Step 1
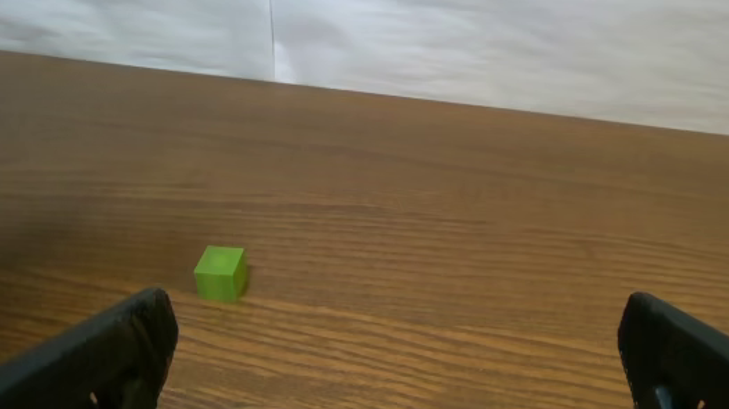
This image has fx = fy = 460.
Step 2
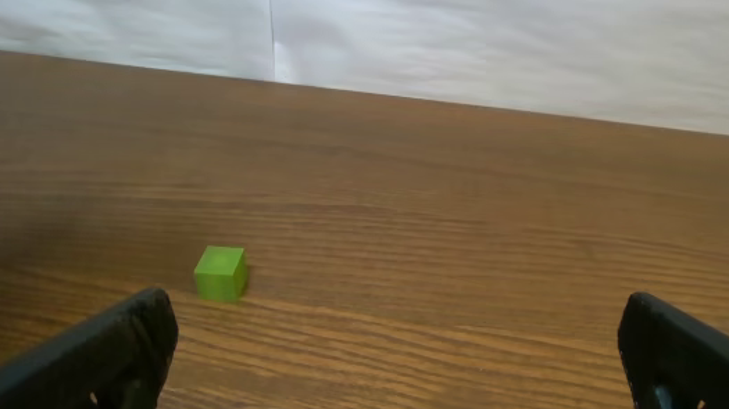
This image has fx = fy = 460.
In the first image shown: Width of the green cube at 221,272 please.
3.3 cm
